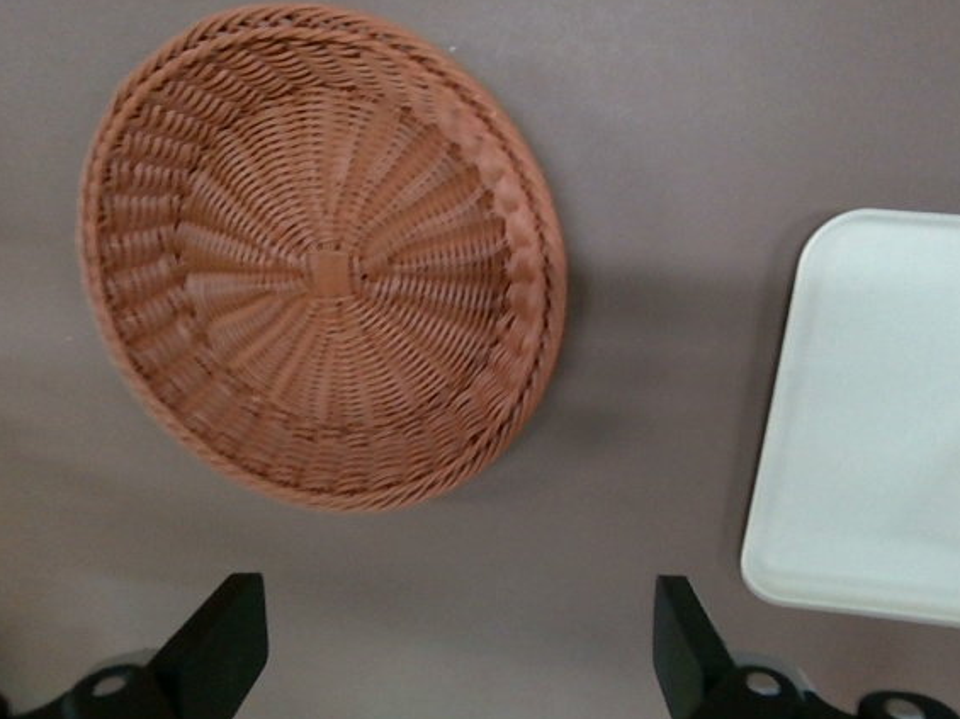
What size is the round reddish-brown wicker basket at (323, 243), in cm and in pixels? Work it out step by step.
Physical size ≈ 28.6 cm
Edges: (177, 37), (469, 475)
Apparent size = √((469 - 177)² + (475 - 37)²) = 526 px
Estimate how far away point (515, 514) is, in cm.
47.1
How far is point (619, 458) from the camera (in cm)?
44.7
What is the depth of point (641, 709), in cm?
51.2
